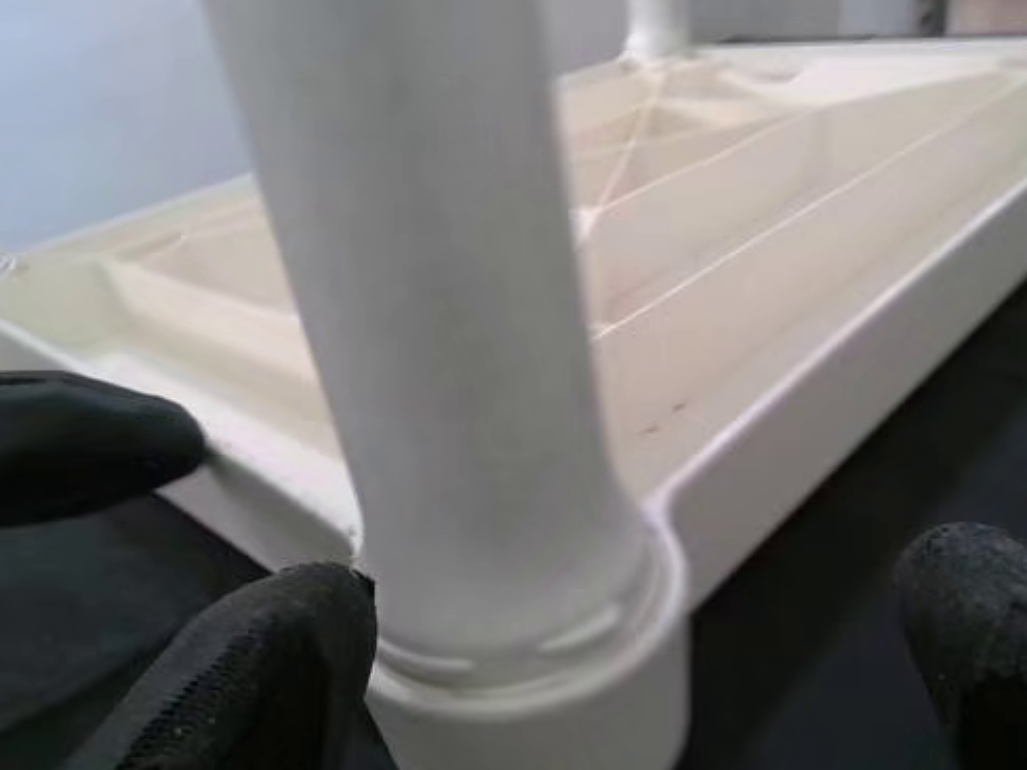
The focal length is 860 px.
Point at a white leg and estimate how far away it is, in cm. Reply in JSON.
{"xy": [649, 36], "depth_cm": 47.2}
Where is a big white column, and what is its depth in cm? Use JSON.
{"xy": [529, 682], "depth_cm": 11.5}
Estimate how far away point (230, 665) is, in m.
0.07
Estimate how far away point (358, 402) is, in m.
0.10
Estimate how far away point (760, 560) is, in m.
0.18
